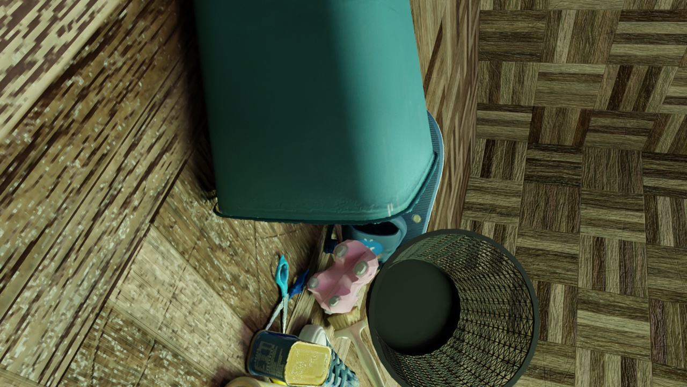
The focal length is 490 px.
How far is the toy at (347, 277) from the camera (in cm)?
74.4
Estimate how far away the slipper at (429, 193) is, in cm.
85.6
